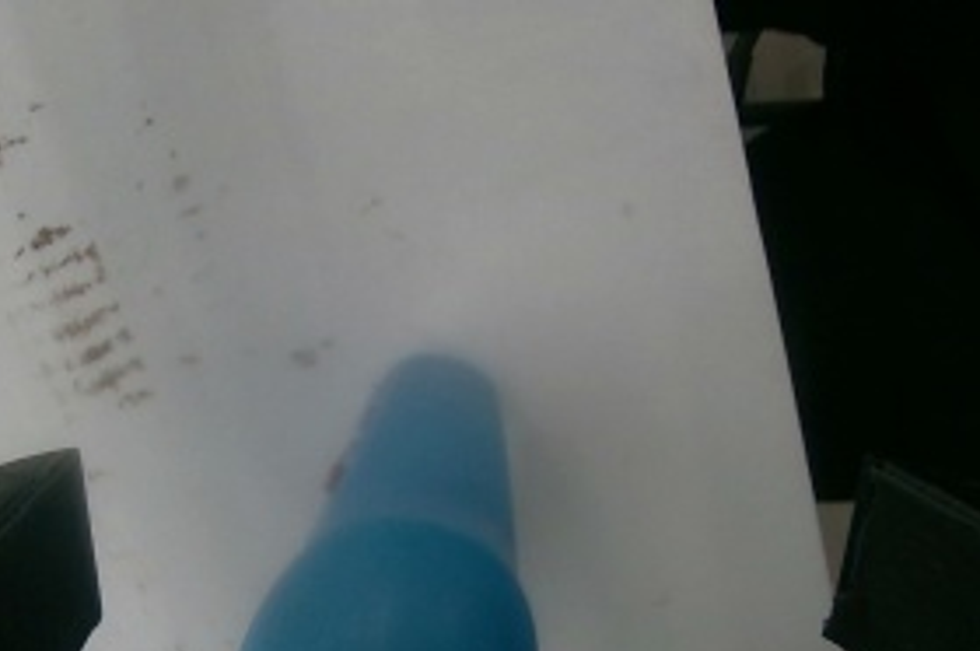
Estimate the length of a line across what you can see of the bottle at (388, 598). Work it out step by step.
Actual size: about 4.3 cm
Opposite edges: (267, 598), (523, 598)
Size in pixels = 523 - 267 = 256 px
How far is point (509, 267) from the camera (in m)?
0.264
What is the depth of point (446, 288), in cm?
26.8
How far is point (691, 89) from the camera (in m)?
0.244
